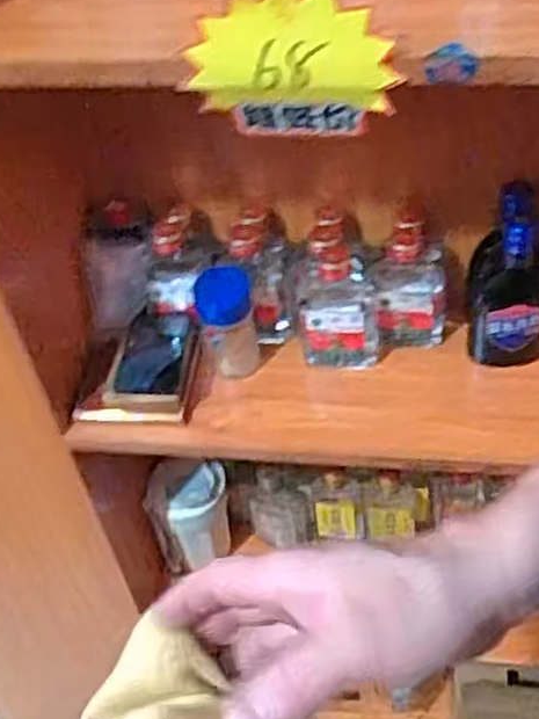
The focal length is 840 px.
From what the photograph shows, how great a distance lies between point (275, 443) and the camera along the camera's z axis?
29.34 inches

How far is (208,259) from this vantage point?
2.560ft

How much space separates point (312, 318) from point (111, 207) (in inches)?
8.21

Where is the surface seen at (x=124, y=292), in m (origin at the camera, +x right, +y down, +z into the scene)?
(-0.133, -0.063, 0.779)

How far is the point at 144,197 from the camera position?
761 millimetres

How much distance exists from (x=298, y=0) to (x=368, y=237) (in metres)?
0.365

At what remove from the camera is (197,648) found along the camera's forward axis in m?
0.405

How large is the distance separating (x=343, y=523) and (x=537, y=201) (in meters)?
0.481

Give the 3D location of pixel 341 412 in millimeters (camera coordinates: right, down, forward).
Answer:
(64, 45, 752)

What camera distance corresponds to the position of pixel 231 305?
0.741 metres

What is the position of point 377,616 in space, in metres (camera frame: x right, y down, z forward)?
(0.042, 0.098, 0.334)

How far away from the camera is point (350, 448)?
2.414ft

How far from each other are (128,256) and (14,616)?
1.702 ft

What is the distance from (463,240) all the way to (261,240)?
18.4 cm

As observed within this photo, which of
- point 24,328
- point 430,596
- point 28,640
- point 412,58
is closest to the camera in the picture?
point 430,596

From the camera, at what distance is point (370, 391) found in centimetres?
76.3

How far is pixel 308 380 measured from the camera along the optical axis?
775mm

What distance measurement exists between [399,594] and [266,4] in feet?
0.994

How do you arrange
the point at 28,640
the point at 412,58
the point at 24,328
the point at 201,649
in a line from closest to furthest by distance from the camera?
1. the point at 201,649
2. the point at 412,58
3. the point at 24,328
4. the point at 28,640

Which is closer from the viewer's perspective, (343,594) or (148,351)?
(343,594)

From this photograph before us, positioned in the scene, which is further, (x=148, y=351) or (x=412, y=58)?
(x=148, y=351)

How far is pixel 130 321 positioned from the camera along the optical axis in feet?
2.628

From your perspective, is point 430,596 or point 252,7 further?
point 252,7
